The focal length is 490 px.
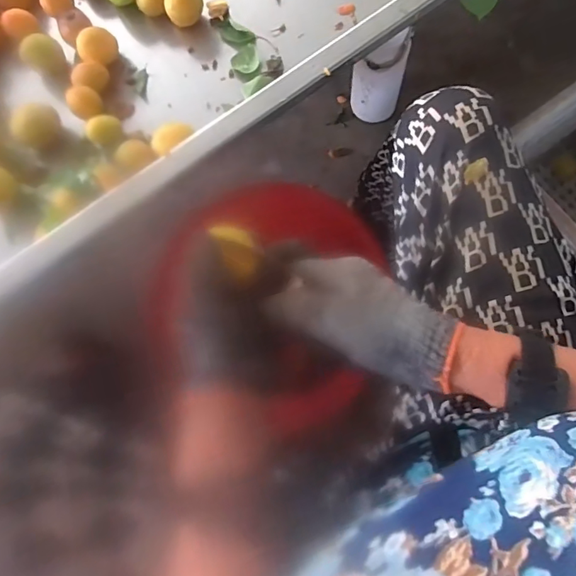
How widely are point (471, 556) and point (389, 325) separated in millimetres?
125

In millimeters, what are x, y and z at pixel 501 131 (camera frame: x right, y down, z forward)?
(187, -138, 399)

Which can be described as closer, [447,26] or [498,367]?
[498,367]

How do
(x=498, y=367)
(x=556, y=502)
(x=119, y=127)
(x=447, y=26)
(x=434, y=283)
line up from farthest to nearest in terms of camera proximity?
(x=447, y=26) → (x=119, y=127) → (x=434, y=283) → (x=498, y=367) → (x=556, y=502)

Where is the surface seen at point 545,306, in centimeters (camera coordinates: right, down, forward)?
(21.0, 1.3, 38.9)

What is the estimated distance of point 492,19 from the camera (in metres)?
0.843

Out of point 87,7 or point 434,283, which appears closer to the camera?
point 434,283

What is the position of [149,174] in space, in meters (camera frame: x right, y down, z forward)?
(-0.125, -0.107, 0.446)

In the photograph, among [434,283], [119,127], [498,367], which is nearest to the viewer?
[498,367]

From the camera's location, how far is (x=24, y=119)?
478 mm

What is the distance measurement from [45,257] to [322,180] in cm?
58.4

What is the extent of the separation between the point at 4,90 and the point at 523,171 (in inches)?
21.95

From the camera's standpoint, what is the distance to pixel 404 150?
441 mm

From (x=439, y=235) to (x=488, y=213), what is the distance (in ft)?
0.150

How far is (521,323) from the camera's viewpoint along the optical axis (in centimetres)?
39.0

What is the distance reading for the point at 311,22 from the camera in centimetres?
52.2

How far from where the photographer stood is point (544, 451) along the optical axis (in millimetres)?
273

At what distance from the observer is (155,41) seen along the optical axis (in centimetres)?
55.9

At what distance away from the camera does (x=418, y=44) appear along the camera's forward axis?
830 mm

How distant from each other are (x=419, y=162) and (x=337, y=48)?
14.5 cm

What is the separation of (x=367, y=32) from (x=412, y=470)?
1.276 ft

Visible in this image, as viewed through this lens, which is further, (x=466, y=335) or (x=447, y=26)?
(x=447, y=26)

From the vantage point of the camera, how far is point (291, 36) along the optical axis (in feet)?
1.709
